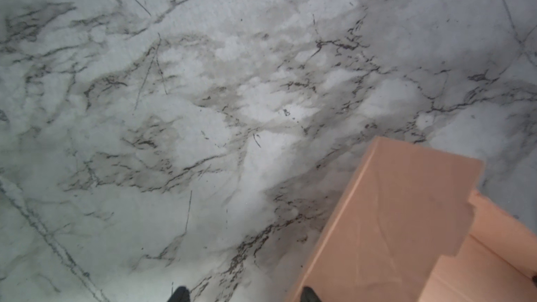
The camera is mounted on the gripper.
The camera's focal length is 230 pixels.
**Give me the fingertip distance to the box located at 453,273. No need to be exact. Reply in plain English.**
The straight-line distance between the gripper tips and the box located at 453,273 is 14 cm.

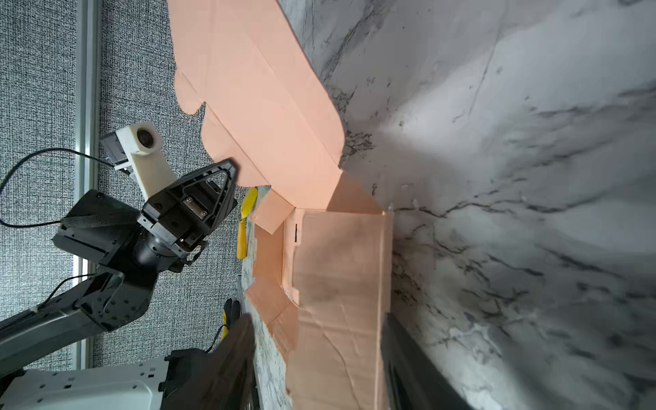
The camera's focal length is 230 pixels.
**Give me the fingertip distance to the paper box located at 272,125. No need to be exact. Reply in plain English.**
The straight-line distance between the gripper tips and the paper box located at 272,125 is 12 cm.

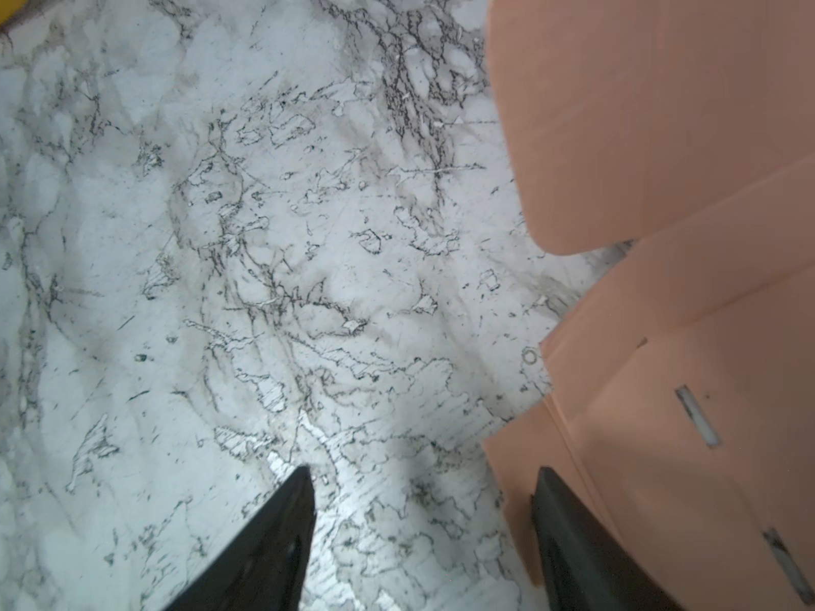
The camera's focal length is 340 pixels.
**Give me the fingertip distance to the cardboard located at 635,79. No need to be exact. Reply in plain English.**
The straight-line distance between the gripper tips and the cardboard located at 635,79 is 11 cm.

